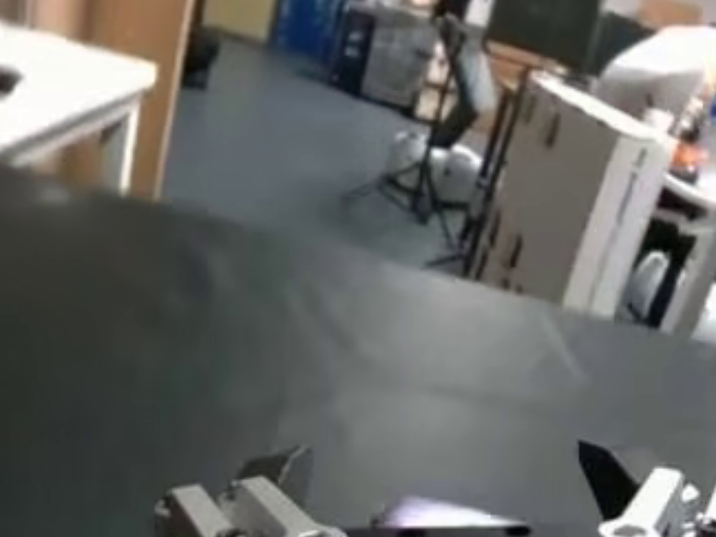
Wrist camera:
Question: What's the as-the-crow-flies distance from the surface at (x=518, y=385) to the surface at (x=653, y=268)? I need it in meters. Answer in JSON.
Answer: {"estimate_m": 2.679}

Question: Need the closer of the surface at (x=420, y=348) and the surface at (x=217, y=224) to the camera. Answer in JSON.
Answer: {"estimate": "surface at (x=420, y=348)"}

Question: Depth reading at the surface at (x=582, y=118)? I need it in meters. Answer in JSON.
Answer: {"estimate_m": 1.416}

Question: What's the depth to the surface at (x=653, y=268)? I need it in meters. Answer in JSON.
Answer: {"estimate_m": 2.896}

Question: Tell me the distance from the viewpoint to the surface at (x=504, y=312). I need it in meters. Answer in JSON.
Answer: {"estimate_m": 0.565}

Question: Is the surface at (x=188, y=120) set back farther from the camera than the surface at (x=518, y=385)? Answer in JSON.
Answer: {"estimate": true}

